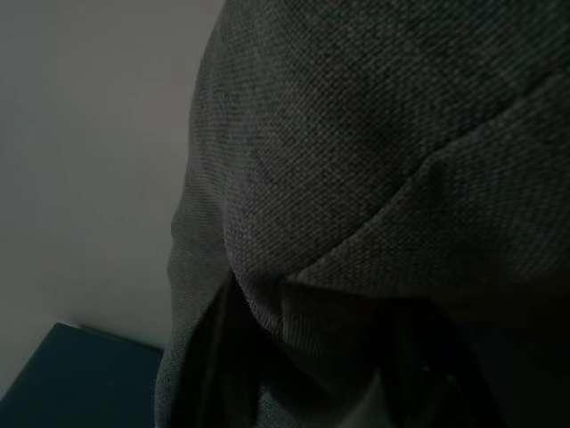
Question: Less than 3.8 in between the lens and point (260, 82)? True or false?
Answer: true

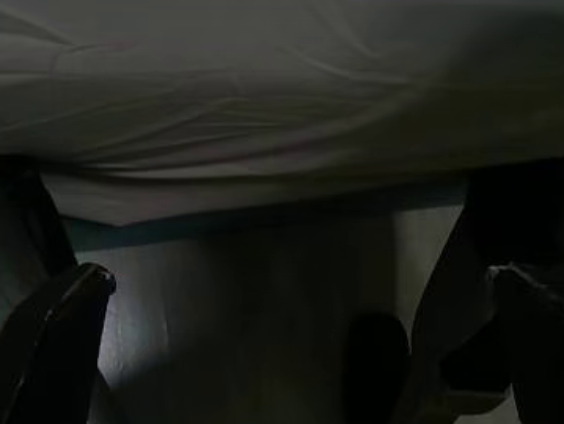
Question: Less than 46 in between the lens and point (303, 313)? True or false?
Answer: true

